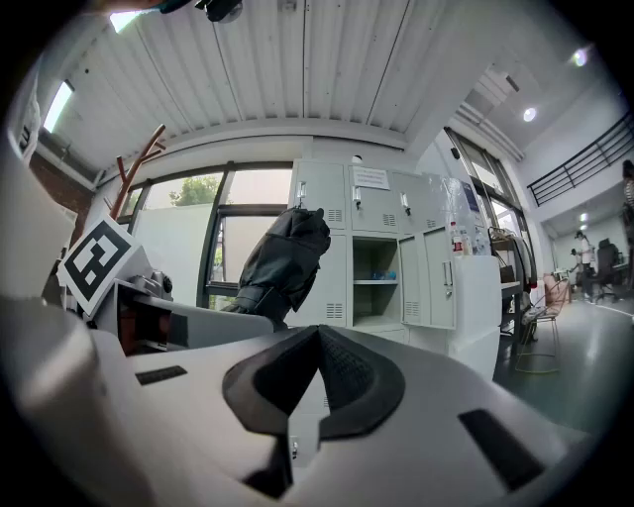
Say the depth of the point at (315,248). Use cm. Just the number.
16.3

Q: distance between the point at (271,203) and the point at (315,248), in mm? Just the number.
1549

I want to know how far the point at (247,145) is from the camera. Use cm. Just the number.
139.0

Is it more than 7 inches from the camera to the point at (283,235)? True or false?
false

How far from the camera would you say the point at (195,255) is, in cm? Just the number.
136.4

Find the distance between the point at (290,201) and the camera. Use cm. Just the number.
72.3

